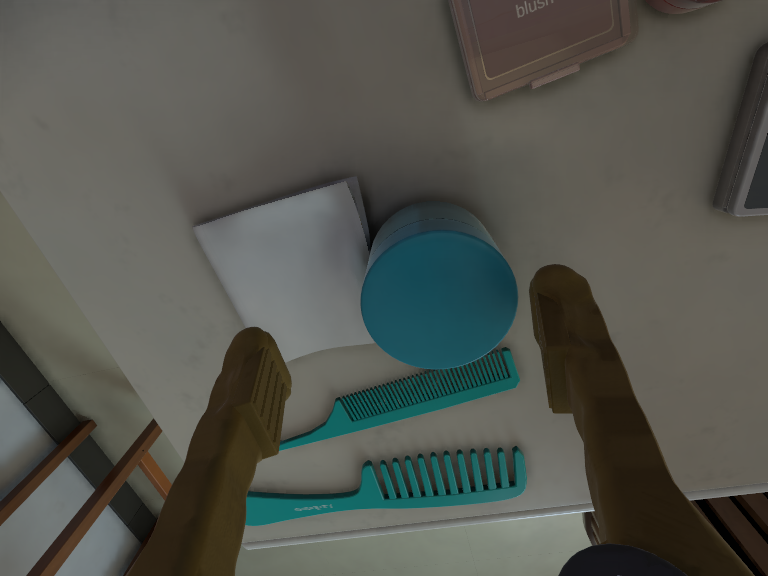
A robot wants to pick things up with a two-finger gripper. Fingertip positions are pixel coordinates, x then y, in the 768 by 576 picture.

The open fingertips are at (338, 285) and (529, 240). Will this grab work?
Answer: Yes

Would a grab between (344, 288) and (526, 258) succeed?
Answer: Yes

